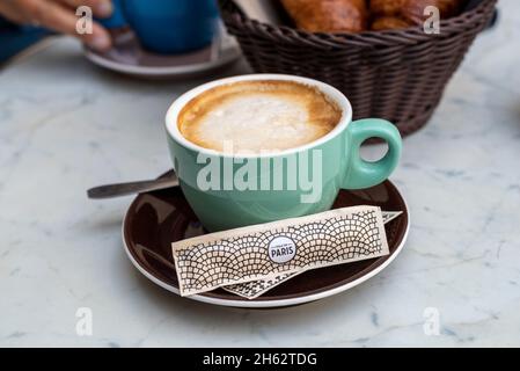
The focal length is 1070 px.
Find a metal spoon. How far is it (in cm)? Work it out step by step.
Pixel: (132, 188)
Edges: (87, 195), (177, 181)
Span in the image = √((177 - 87)² + (195 - 181)²) = 91 px
Actual span ≈ 5.3 cm
Depth = focal length · actual span / span in the image = 1070 · 5.3 / 91 = 62.3 cm
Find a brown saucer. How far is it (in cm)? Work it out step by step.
Pixel: (301, 289)
Edges: (123, 240), (398, 252)
Span in the image = √((398 - 123)² + (252 - 240)²) = 275 px
Actual span ≈ 14.6 cm
Depth = focal length · actual span / span in the image = 1070 · 14.6 / 275 = 56.8 cm
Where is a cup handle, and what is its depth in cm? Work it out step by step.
Pixel: (368, 168)
Edges: (359, 188), (382, 119)
Span in the image = √((382 - 359)² + (188 - 119)²) = 73 px
Actual span ≈ 3.8 cm
Depth = focal length · actual span / span in the image = 1070 · 3.8 / 73 = 55.7 cm
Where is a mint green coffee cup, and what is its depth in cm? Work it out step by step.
Pixel: (277, 172)
Edges: (180, 179), (400, 151)
Span in the image = √((400 - 180)² + (179 - 151)²) = 222 px
Actual span ≈ 11.3 cm
Depth = focal length · actual span / span in the image = 1070 · 11.3 / 222 = 54.5 cm
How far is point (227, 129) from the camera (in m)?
0.564
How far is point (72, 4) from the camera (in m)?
0.814
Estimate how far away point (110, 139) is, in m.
0.720
